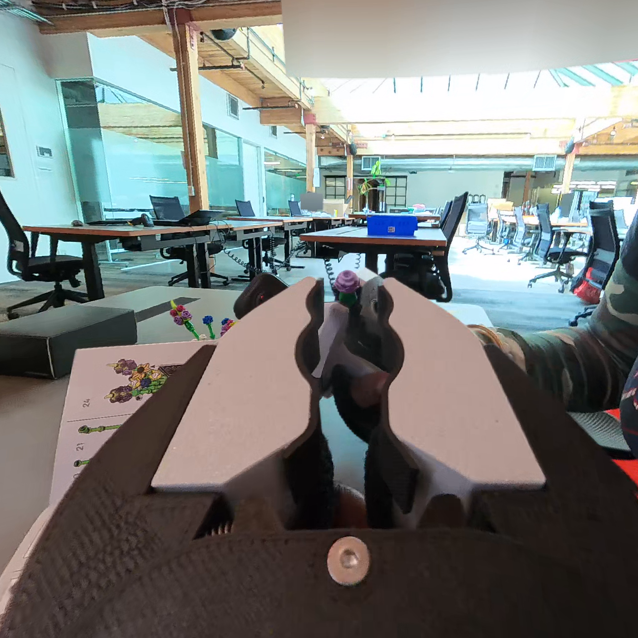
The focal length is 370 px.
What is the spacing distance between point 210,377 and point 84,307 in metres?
0.522

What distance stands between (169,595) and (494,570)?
1.65 inches

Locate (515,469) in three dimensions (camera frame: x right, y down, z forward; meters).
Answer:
(0.035, 0.027, 0.062)

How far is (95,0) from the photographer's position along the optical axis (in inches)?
166.96

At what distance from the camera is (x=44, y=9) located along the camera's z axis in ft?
14.502

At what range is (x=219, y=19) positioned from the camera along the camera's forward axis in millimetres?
4020

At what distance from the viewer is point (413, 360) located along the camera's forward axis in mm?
87

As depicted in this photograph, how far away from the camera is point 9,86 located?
174.51 inches

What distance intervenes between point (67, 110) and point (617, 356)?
6494 mm

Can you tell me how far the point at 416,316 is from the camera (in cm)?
10.2

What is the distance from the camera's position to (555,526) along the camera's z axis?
0.177 ft

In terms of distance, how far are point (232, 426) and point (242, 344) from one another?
2.6cm

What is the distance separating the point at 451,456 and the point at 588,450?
0.085 ft

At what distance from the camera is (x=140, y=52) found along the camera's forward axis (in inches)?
201.26

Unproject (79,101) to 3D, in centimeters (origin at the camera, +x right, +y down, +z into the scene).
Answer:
(-303.6, -280.4, 497.6)

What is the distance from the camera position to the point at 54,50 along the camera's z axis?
4691mm

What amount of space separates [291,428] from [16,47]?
20.820ft

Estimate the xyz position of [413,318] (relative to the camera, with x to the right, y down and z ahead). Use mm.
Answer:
(27, 0, 101)
